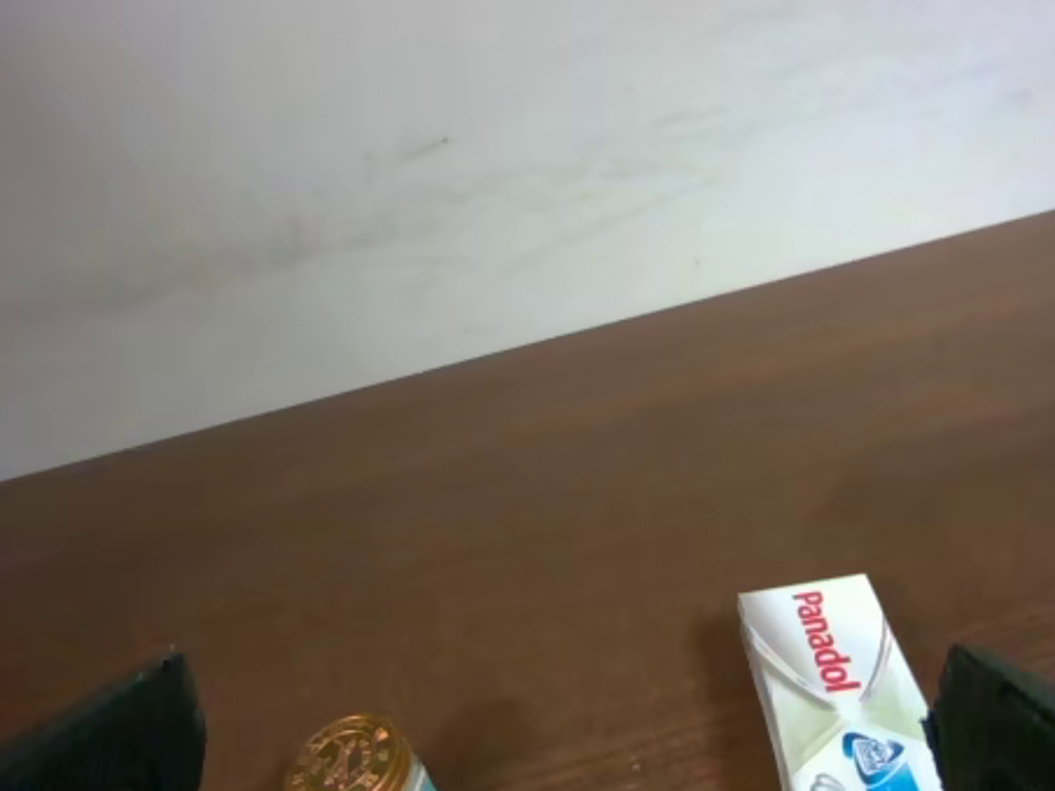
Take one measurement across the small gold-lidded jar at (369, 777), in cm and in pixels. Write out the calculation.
True size ~ 4.5 cm
Edge pixels: (285, 777), (428, 777)
Size in the image = 428 - 285 = 143 px
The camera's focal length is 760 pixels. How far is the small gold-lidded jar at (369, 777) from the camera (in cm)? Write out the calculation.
Distance = focal length * true size / size in the image = 760 * 4.5 / 143 = 23.9 cm
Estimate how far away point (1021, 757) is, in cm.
7.7
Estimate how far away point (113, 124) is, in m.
0.537
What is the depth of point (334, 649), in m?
0.369
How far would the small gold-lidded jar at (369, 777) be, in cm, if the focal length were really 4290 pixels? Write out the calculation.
Distance = focal length * true size / size in the image = 4290 * 4.5 / 143 = 135.0 cm
